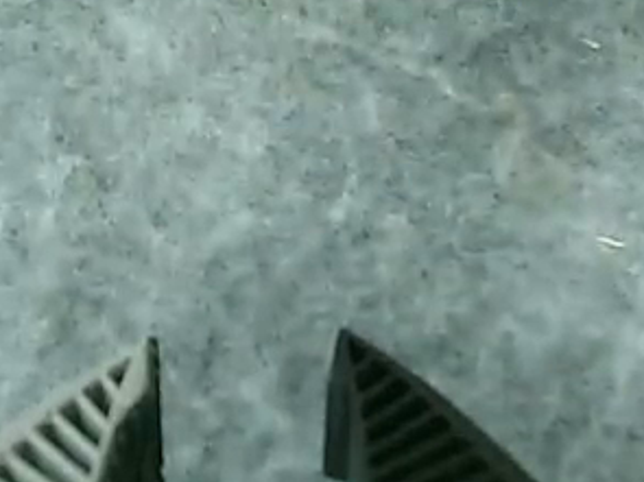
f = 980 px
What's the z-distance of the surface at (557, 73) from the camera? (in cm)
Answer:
17.2
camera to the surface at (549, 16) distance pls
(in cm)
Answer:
17.5
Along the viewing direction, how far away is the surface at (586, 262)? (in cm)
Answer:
16.2
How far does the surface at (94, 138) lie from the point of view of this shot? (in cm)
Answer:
16.7
